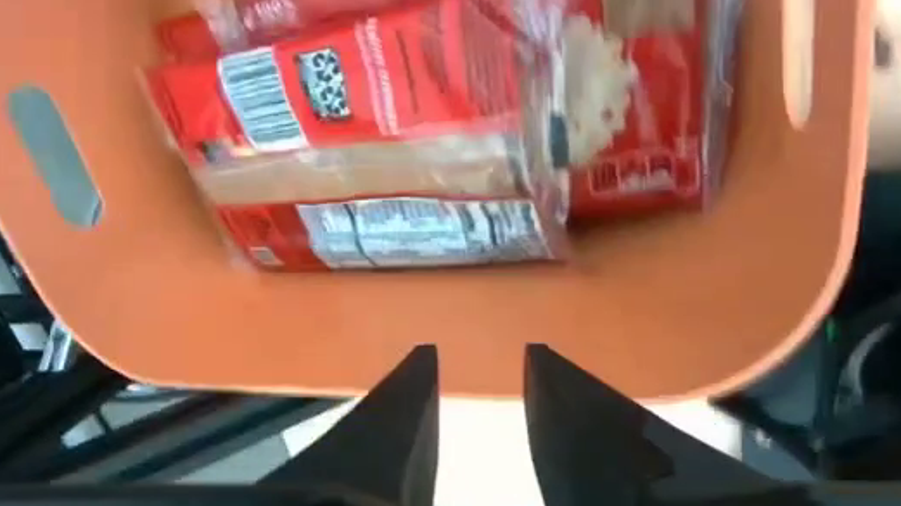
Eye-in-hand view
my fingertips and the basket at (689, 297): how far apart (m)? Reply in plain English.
Estimated at 0.095 m.
